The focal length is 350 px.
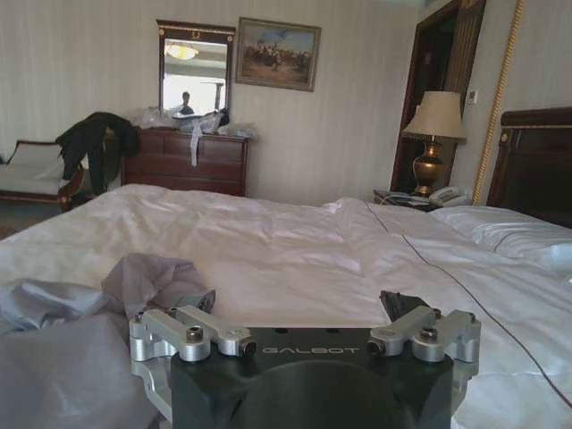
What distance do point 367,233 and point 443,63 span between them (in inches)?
119.16

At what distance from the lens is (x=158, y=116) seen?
127.39 inches

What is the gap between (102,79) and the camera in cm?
351.1

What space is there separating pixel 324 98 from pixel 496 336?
336.5 centimetres

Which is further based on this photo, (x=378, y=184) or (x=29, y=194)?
(x=378, y=184)

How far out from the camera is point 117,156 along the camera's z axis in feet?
10.41

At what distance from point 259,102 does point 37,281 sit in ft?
10.94

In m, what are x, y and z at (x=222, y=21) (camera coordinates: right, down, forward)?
(-0.588, -1.937, 3.431)

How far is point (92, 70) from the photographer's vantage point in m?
3.49

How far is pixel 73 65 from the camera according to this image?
136.64 inches

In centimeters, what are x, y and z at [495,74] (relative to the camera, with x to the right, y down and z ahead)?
(136.4, -91.3, 220.7)

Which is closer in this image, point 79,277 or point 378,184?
point 79,277

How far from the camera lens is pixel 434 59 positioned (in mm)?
3451

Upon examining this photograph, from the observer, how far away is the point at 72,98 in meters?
3.54

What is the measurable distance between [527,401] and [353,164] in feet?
11.39

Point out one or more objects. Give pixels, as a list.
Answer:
- shirt (81, 331)

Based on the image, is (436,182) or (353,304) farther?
(436,182)

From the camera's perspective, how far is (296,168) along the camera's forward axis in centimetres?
381.9
